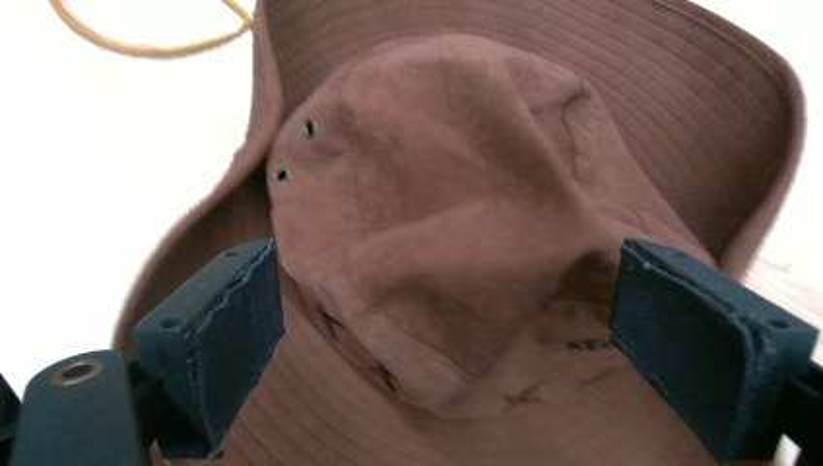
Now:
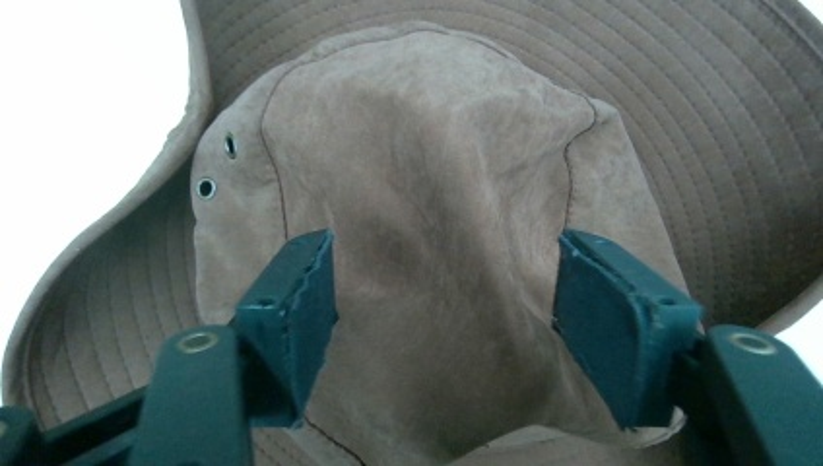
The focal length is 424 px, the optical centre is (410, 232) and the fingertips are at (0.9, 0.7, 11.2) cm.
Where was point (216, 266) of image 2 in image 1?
[295, 235]
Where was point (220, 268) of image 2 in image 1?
[298, 236]
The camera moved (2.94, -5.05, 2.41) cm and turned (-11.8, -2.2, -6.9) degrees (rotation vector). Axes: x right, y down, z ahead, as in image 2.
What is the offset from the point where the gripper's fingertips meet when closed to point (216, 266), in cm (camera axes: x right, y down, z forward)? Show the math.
Same point in image 1: (295, 235)
Lens distortion: small
Corrected for the turn = (295, 235) rotated by (11.8, 2.2, 6.9) degrees = (316, 134)
Shift in y = 134 - 266 = -132 px
Pixels from centre = 134 - 232 = -98 px
Depth = (focal length * move down - pixels from centre * move ahead) / shift = (424 * (-5.05) - (-98) * 2.41) / (-132) = (-2141.2 - (-236.18)) / (-132) = -1905.02 / (-132) = 14.4 cm
Right of the camera = (x - centre x) * depth / focal length = (216 - 410) * 14.4 / 424 = -6.6 cm
Down from the camera = (y - centre y) * depth / focal length = (266 - 232) * 14.4 / 424 = 1.2 cm
From the fingertips = (right, down, depth) - fingertips = (-6.6, 1.2, 14.4) - (0.9, 0.7, 11.2) = (-7.5, 0.5, 3.2) cm
Would the fingertips close on that exact spot? no
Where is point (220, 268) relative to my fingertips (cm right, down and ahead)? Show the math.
Same point in image 1: (298, 236)
Lens distortion: small
Corrected for the turn = (298, 236) rotated by (11.8, 2.2, 6.9) degrees = (319, 135)
Shift in y = 135 - 268 = -133 px
Pixels from centre = 135 - 232 = -97 px
Depth = (focal length * move down - pixels from centre * move ahead) / shift = (424 * (-5.05) - (-97) * 2.41) / (-133) = (-2141.2 - (-233.77)) / (-133) = -1907.43 / (-133) = 14.3 cm
Right of the camera = (x - centre x) * depth / focal length = (220 - 410) * 14.3 / 424 = -6.4 cm
Down from the camera = (y - centre y) * depth / focal length = (268 - 232) * 14.3 / 424 = 1.2 cm
From the fingertips = (right, down, depth) - fingertips = (-6.4, 1.2, 14.3) - (0.9, 0.7, 11.2) = (-7.3, 0.5, 3.1) cm
Would the fingertips close on that exact spot? no
